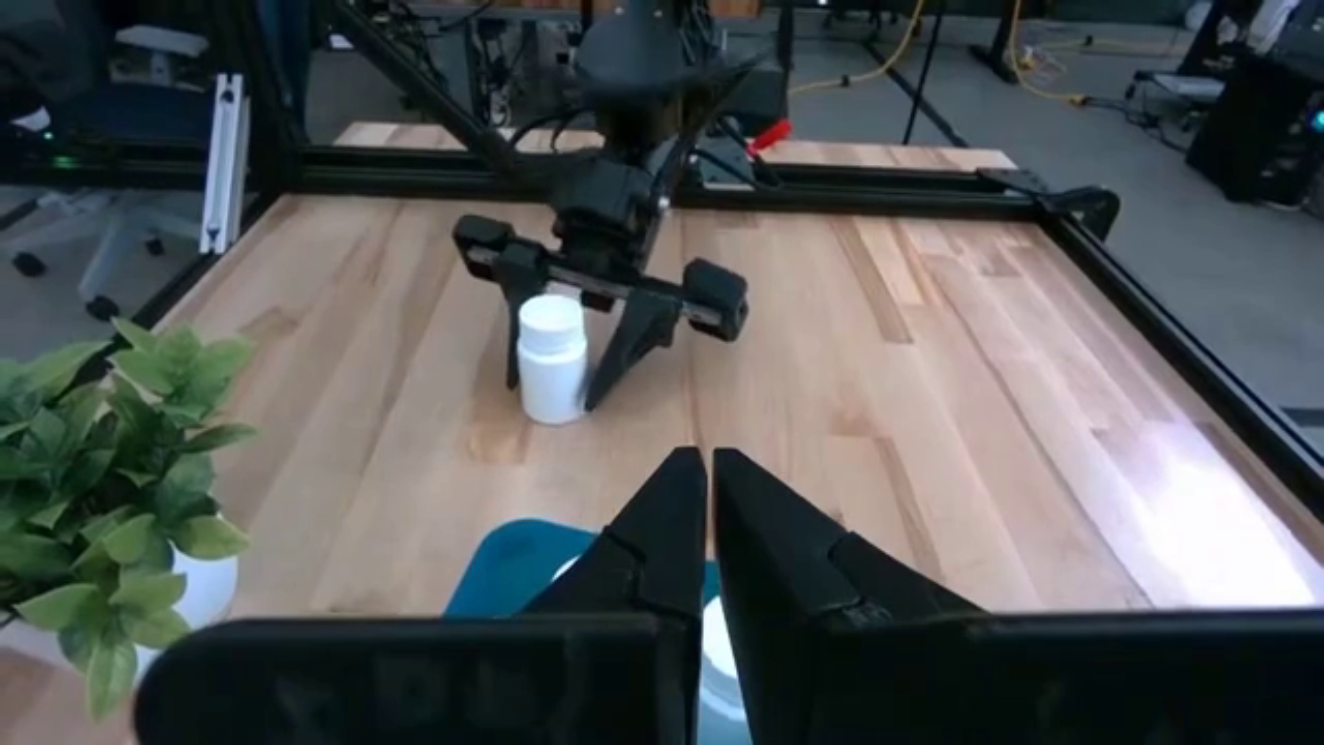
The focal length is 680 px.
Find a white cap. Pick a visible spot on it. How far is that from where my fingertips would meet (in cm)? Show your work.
Where the fingertips would meet: pixel (723, 482), depth ≈ 10.9 cm
White cap: pixel (549, 313), depth ≈ 37.9 cm
Ahead = object depth − fingertip depth = 37.9 − 10.9 = 27.0 cm
Right of the fingertips ≈ -7.2 cm
Down from the fingertips ≈ -4.9 cm
Total distance = √(ahead² + right² + down²) = √(27.0² + (-7.2)² + (-4.9)²) = 28.4 cm
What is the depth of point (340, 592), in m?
0.314
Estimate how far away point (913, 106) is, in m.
3.396
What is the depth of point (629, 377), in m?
0.445
